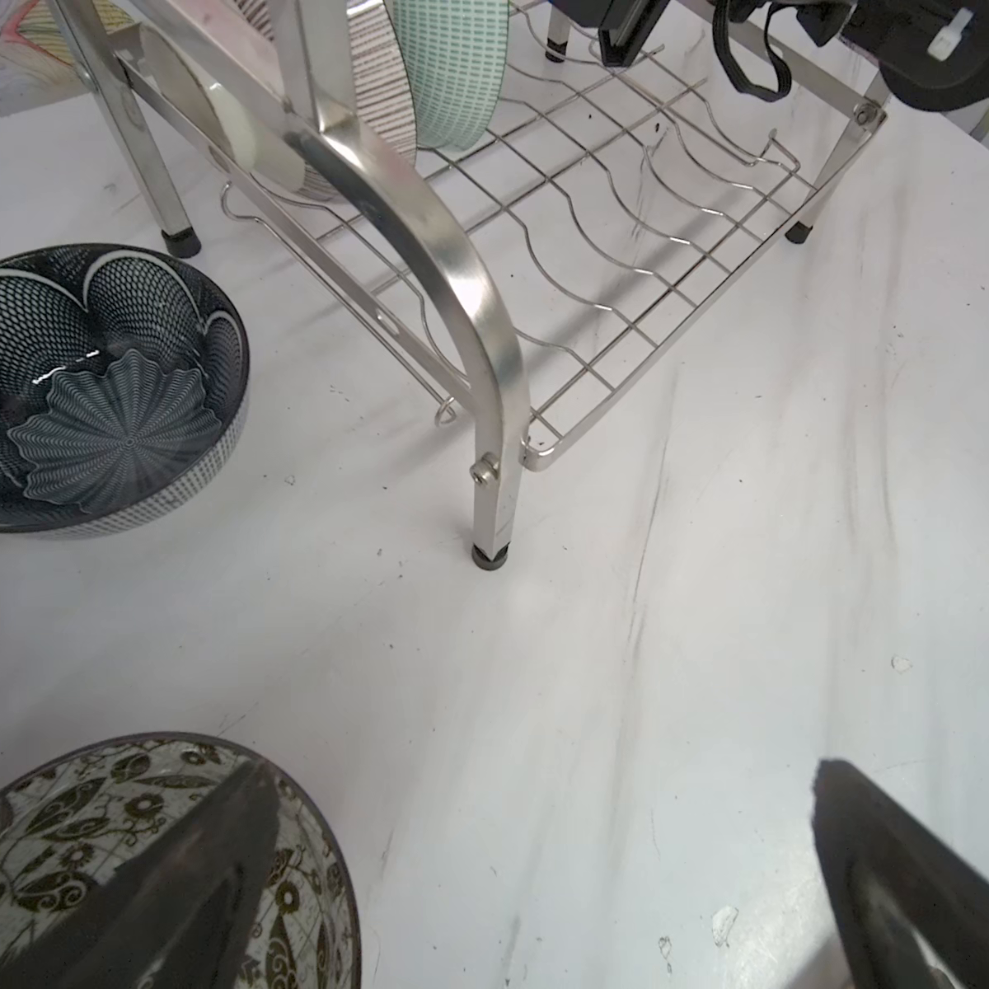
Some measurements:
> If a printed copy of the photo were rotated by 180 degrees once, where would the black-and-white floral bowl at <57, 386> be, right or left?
right
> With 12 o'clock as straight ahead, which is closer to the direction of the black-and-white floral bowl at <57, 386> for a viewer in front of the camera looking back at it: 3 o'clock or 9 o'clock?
3 o'clock
